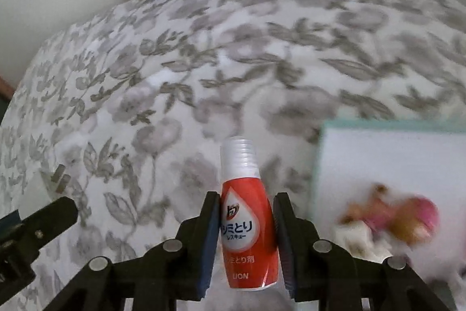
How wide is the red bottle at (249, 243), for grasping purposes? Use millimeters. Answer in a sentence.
The estimated width of the red bottle at (249, 243) is 23mm.
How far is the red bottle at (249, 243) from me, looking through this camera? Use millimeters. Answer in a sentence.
Looking through the camera, the red bottle at (249, 243) is about 102mm away.
